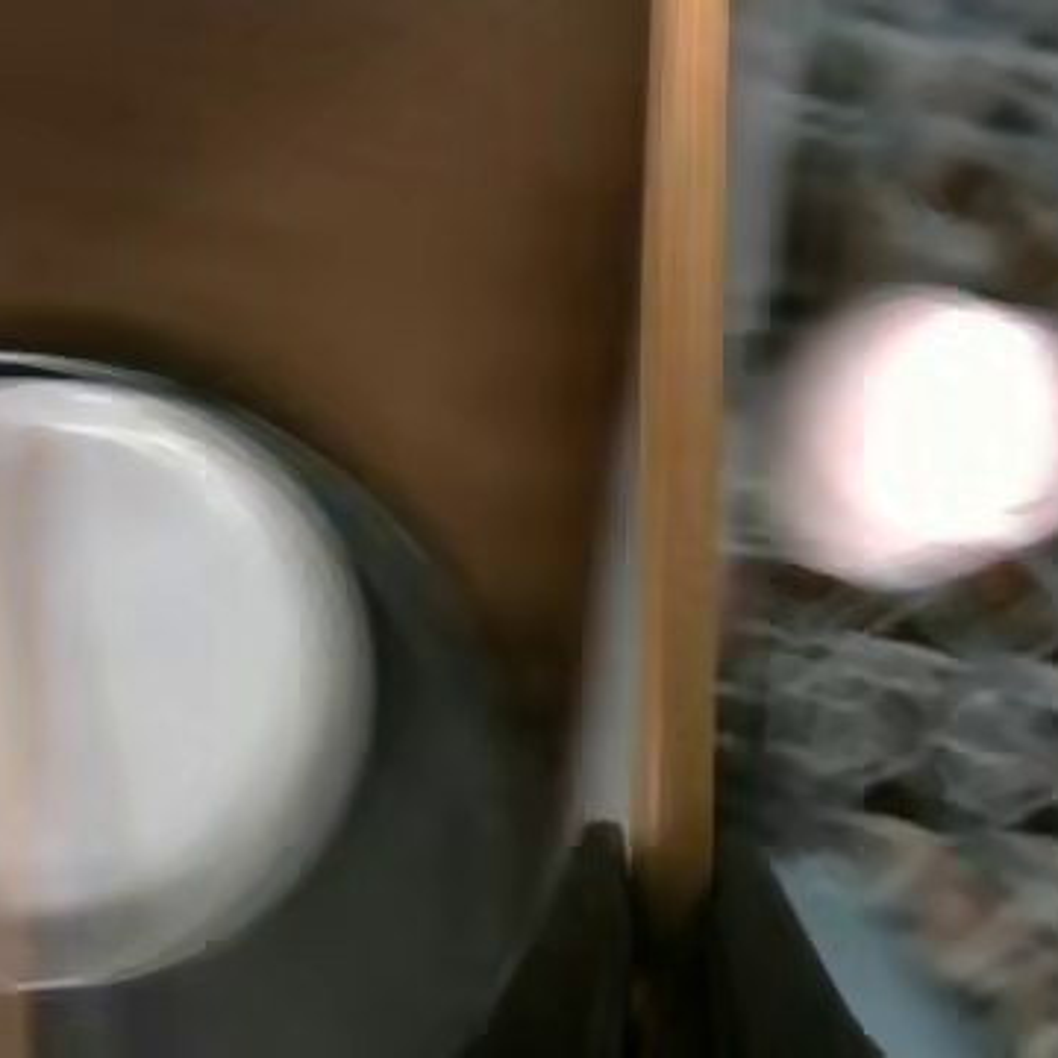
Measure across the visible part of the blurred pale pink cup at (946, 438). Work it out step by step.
Actual span ≈ 9.6 cm
Opposite edges: (946, 289), (946, 580)
Apparent span = 580 − 289 = 291 px
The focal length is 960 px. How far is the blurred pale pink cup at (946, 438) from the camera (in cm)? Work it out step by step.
Distance = focal length × actual span ÷ apparent span = 960 × 9.6 ÷ 291 = 31.7 cm
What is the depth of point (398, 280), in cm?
33.0
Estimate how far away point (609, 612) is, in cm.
32.1
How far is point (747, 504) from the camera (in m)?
0.310
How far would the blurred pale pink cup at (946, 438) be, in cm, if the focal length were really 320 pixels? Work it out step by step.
Distance = focal length × actual span ÷ apparent span = 320 × 9.6 ÷ 291 = 10.6 cm
